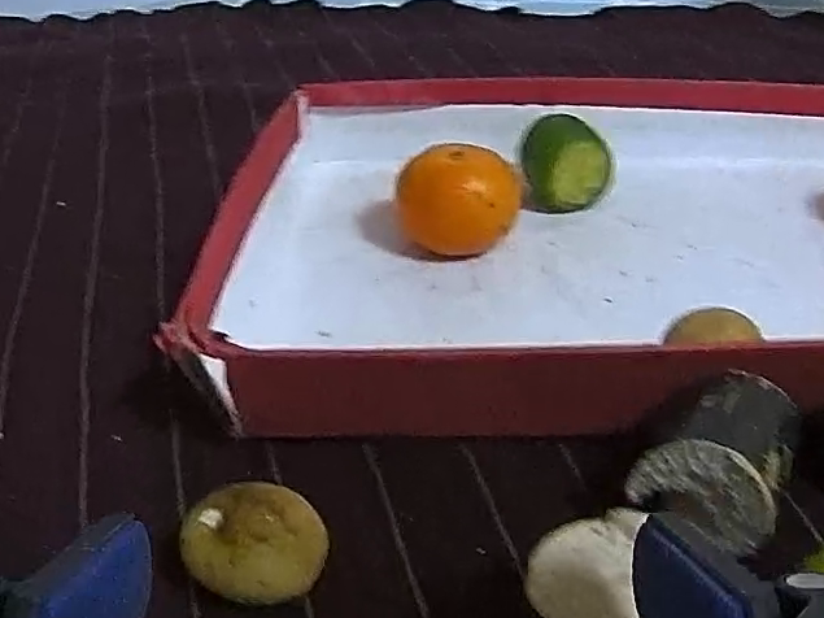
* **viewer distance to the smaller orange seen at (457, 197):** 315mm.
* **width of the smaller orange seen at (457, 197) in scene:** 42mm.
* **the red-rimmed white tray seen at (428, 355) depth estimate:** 225mm.
